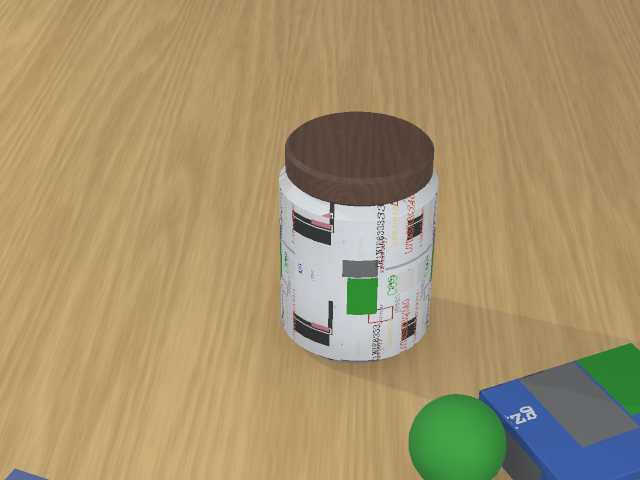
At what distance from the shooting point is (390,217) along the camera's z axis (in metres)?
0.533

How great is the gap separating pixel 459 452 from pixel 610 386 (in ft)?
0.293

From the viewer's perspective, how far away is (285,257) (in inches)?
22.45

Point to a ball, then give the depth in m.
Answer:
(457,440), 0.483 m

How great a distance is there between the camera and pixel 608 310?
62.3 cm

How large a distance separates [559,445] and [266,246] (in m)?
0.241

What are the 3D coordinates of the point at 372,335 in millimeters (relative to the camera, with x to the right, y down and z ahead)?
(26, 47, 568)

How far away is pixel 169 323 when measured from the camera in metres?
0.611

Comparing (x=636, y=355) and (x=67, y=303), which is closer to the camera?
(x=636, y=355)

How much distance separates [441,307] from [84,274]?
202 millimetres

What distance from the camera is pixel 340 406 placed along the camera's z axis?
0.556m

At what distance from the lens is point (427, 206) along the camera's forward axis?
0.546 metres

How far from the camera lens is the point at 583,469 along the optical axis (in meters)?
0.481

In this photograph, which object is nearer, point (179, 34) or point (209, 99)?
point (209, 99)

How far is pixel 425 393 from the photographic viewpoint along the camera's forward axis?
565mm

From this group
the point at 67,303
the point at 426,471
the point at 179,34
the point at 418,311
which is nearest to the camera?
the point at 426,471

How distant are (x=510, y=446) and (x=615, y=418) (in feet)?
0.157

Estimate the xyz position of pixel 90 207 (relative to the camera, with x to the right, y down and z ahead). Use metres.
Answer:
(-0.142, -0.020, 0.710)
